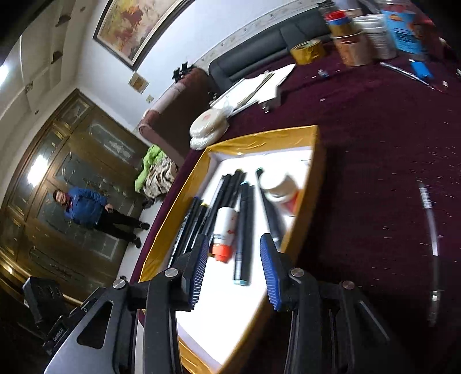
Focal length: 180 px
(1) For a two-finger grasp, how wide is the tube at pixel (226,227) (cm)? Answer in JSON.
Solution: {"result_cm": 2.8}
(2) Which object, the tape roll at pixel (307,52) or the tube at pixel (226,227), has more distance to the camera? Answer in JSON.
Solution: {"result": "tape roll"}
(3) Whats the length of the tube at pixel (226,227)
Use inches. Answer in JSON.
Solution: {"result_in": 2.7}
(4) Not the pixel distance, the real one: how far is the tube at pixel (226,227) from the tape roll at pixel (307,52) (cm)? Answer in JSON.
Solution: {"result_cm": 50.7}
